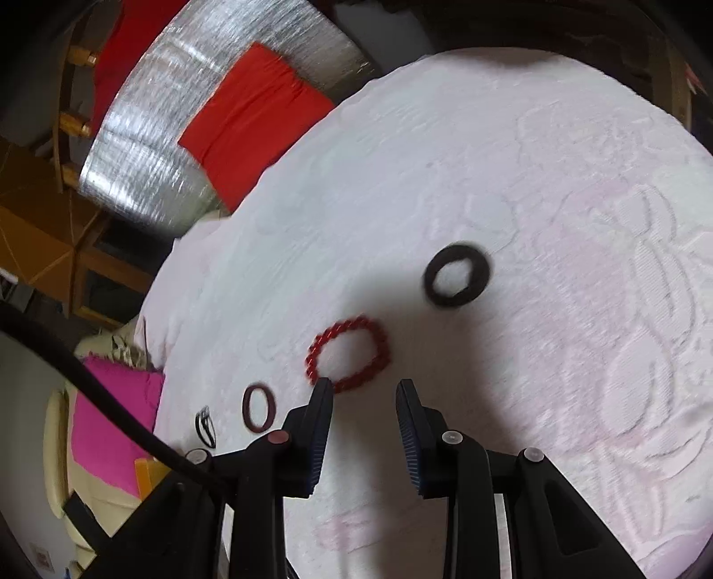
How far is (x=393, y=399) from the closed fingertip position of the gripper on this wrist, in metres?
0.043

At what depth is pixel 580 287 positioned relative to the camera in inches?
4.54

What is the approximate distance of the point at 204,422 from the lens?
0.319 meters

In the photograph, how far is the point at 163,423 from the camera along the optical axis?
1.520 feet

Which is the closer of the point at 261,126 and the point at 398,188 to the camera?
the point at 398,188

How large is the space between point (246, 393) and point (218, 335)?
5.56 inches

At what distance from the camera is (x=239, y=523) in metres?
0.045

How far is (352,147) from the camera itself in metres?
0.311

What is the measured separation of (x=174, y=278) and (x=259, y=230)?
362mm

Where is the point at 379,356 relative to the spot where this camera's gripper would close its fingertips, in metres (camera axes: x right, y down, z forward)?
(0.011, -0.009, 0.051)

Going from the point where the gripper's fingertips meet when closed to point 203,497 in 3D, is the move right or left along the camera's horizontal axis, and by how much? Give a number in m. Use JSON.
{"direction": "left", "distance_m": 0.045}

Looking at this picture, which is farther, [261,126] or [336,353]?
[261,126]

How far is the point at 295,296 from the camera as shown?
0.851ft

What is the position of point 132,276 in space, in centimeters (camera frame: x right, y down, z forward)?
(-86.3, -14.3, 76.1)

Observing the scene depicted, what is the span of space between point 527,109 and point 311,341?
0.296 meters

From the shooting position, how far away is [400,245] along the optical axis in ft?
0.669

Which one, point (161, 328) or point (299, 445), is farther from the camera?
point (161, 328)

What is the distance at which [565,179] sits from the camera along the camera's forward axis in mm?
133

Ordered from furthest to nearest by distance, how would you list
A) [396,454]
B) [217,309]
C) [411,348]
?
[217,309] → [411,348] → [396,454]

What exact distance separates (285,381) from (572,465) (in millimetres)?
221

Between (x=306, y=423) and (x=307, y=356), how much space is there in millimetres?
127

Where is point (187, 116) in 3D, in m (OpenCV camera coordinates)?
(-0.548, -0.623, 0.564)

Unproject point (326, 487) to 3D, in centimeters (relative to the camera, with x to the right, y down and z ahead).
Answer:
(-2.4, 12.4, 16.8)

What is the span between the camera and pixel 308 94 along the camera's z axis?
51.4cm

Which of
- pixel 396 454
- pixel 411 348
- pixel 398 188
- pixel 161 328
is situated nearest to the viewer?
pixel 396 454

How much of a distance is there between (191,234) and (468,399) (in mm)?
693

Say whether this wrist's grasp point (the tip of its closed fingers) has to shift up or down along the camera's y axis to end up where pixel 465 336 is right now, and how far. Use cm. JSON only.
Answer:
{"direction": "up", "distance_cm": 2.4}
